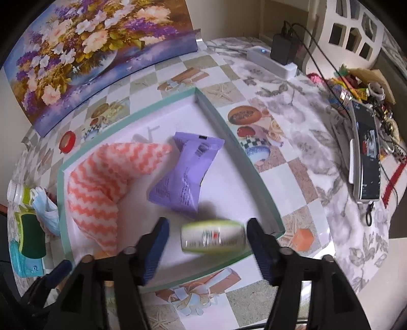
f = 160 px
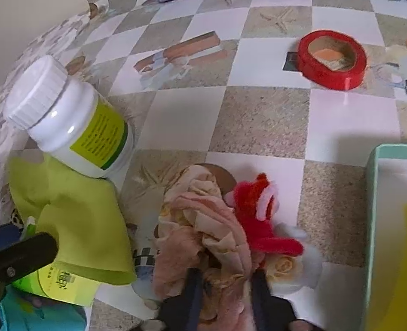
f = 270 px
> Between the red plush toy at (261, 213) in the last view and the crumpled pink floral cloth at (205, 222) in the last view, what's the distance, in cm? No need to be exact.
About 3 centimeters.
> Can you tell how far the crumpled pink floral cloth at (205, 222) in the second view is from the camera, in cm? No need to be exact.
About 11 centimeters.
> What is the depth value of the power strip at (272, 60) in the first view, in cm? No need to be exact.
About 23 centimeters.
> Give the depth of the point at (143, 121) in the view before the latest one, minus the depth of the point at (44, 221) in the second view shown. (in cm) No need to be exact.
8 centimeters.
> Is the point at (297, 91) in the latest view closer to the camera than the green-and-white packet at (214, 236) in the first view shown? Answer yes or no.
No.
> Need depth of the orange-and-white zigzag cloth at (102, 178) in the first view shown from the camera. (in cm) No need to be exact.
About 16 centimeters.
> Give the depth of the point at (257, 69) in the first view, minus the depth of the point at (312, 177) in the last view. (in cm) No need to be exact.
11 centimeters.
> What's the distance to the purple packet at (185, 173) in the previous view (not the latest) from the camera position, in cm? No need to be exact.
About 15 centimeters.
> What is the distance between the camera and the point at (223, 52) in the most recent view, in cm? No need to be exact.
About 23 centimeters.
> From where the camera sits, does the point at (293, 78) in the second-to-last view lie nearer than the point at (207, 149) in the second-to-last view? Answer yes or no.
No.
